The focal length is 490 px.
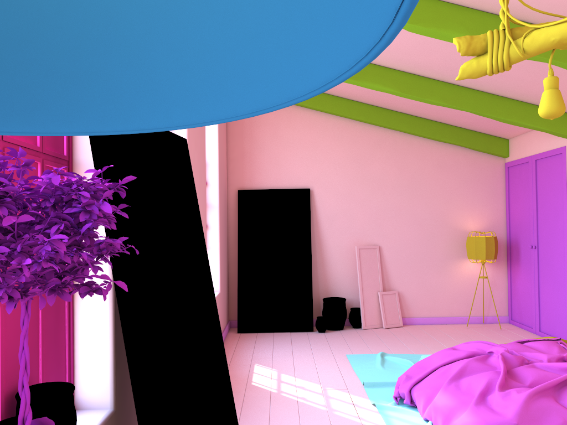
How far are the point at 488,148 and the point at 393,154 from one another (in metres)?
1.47

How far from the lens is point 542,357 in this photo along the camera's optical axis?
14.2ft

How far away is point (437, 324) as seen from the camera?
7842 millimetres

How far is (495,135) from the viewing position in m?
7.78

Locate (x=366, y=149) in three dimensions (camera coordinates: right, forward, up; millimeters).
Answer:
(1342, 7905, 1103)

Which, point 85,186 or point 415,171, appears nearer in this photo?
point 85,186

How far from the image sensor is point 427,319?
7840 mm

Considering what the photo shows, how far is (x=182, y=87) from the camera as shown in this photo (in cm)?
45

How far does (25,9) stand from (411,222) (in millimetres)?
7784

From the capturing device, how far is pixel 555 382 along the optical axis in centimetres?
351

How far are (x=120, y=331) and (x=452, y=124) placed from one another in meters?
6.59

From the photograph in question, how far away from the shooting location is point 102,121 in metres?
0.48

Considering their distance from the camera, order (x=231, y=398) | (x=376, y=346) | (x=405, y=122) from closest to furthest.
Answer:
(x=231, y=398) → (x=376, y=346) → (x=405, y=122)

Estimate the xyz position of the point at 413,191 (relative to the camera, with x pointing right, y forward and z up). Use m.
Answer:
(2.09, 7.90, 0.43)

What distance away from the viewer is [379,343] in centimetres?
662

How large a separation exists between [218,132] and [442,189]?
3699 mm

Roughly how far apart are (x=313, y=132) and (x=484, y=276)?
3487mm

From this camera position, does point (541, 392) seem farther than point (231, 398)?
Yes

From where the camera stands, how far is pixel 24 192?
3.09 feet

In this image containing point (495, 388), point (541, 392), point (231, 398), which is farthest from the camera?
point (495, 388)

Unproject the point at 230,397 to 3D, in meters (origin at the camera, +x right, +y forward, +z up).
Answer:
(-0.34, 3.19, -1.16)

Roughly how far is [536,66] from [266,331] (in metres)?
4.94
